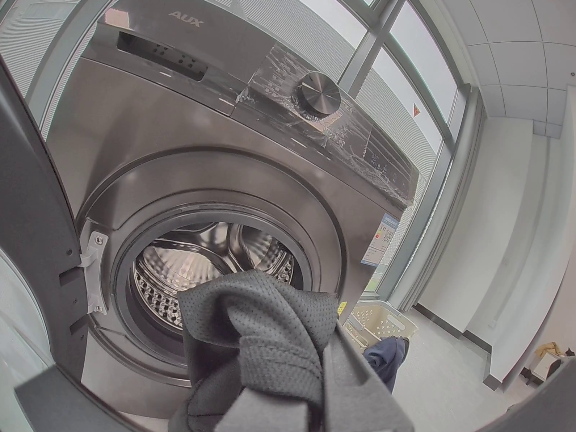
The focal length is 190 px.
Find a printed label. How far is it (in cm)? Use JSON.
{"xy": [385, 233], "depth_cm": 37.8}
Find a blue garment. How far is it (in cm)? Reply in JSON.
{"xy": [385, 356], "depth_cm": 49.2}
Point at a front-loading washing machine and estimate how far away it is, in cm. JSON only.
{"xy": [206, 154], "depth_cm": 19.3}
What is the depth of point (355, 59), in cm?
99.3
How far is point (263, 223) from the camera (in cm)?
24.9
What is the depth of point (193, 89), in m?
0.157
